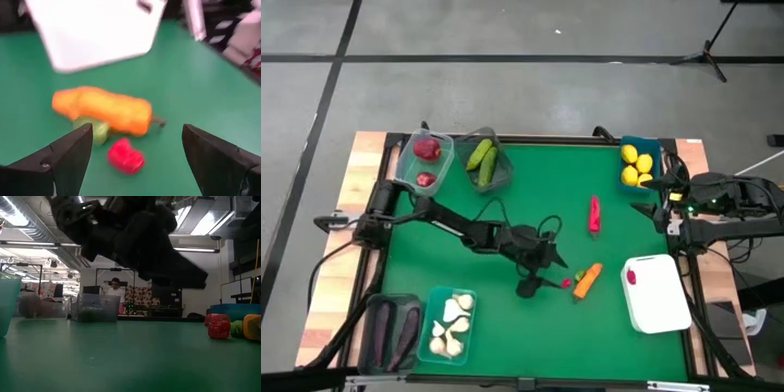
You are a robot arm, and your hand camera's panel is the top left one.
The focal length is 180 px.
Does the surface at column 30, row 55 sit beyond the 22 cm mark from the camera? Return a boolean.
true
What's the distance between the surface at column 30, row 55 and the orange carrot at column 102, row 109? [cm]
Somewhere around 20 cm.
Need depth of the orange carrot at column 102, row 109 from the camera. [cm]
I'd estimate 19 cm.
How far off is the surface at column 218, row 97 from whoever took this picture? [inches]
Depth: 10 in.
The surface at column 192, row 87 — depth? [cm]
It's 27 cm away.
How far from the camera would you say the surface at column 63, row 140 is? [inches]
3 in from the camera.
